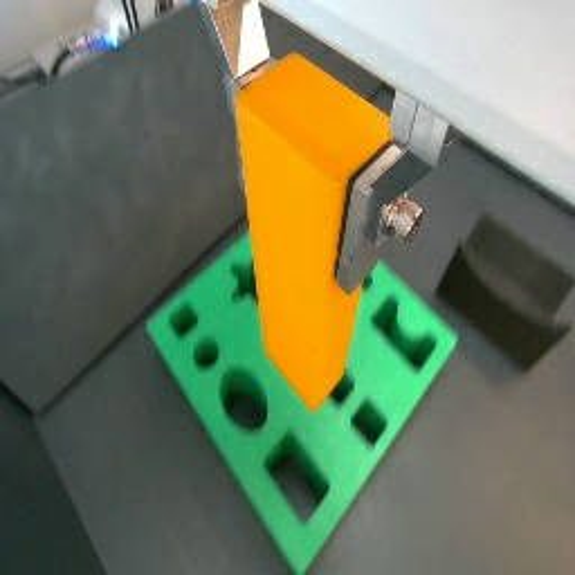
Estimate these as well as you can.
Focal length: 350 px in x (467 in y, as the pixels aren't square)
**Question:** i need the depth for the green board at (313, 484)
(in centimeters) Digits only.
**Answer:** 34.1

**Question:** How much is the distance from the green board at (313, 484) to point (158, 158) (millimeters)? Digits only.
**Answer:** 324

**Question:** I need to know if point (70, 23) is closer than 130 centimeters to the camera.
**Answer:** Yes

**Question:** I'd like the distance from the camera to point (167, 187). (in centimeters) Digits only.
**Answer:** 42.8

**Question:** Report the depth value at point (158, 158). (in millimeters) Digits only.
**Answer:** 419

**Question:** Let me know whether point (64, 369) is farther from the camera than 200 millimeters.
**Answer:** Yes

